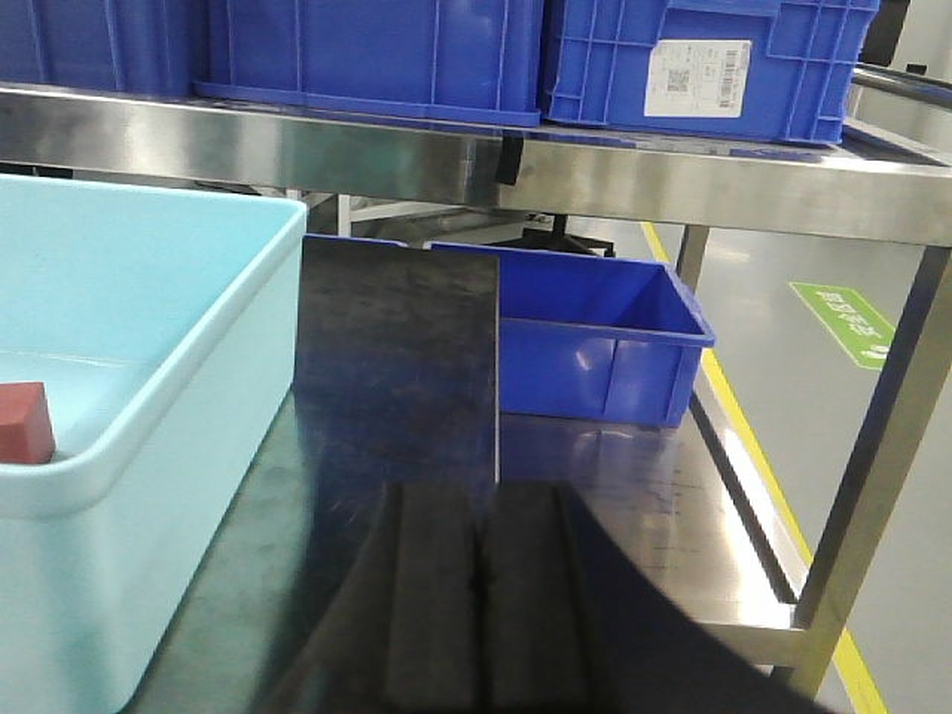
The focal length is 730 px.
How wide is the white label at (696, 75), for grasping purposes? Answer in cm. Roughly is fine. My estimate is 9 cm.
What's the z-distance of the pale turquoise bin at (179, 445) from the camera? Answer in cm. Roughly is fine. Roughly 24 cm from the viewpoint.
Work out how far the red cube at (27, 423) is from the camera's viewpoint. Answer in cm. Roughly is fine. It's about 29 cm away.
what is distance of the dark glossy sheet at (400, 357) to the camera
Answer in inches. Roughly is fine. It's roughly 18 in from the lens.
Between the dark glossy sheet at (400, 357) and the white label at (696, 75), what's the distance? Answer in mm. Estimated: 463 mm.
